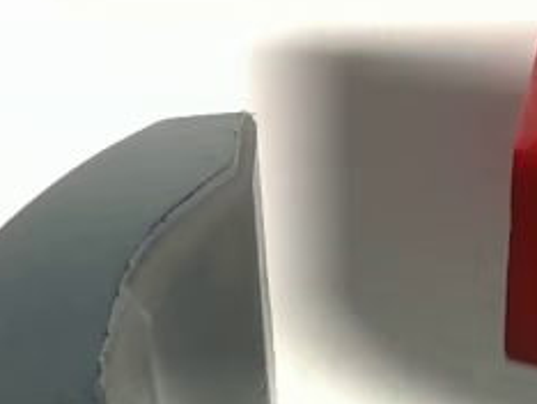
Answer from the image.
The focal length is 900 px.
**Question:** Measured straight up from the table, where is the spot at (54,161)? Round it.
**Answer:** Approximately 0.00 m

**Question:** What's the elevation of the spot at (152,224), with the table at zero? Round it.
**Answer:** Approximately 0.08 m

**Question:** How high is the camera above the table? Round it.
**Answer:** Approximately 0.15 m

